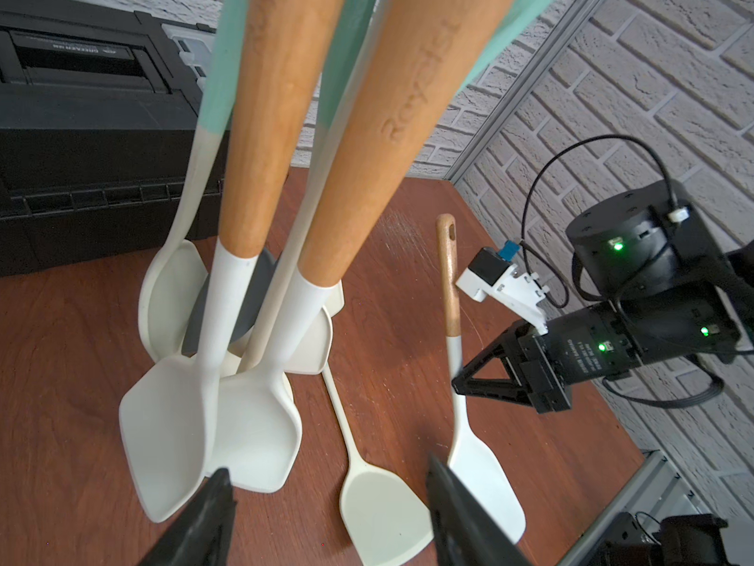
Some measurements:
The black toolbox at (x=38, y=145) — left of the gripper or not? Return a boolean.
true
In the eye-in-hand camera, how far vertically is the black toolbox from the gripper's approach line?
72 mm up
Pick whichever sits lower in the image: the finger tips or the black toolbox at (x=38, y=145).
the finger tips
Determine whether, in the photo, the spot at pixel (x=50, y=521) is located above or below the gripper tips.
below
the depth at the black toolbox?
257 mm
